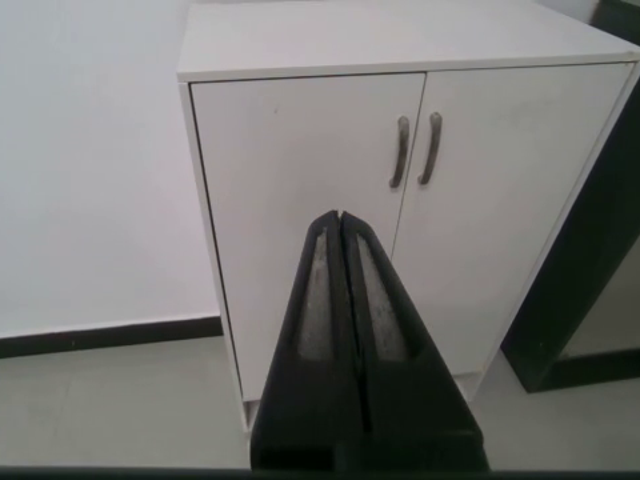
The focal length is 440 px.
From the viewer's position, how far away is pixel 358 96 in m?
0.477

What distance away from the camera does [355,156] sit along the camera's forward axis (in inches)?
20.71

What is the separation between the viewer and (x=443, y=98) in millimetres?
500

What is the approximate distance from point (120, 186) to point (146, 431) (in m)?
0.552

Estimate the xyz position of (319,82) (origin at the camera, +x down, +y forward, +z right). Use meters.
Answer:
(-0.165, 0.457, -0.001)

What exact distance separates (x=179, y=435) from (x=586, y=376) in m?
0.976

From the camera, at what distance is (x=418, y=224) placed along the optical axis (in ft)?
2.040

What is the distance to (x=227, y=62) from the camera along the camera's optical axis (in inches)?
17.41

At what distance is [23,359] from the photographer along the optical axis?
1062mm

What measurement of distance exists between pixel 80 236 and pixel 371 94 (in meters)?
0.696

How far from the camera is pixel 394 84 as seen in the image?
0.476 meters

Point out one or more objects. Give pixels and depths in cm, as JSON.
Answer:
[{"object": "white cabinet", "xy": [306, 147], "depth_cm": 50.3}, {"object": "handles", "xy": [402, 152], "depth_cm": 52.3}]

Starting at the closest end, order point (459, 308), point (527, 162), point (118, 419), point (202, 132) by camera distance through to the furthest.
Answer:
point (202, 132)
point (527, 162)
point (459, 308)
point (118, 419)

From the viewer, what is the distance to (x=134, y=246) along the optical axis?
3.010 feet

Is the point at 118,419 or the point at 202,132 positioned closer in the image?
the point at 202,132

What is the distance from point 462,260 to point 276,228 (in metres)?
0.308

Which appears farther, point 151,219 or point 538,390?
point 538,390

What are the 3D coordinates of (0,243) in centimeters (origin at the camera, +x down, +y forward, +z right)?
(0.7, 85.3, -64.7)
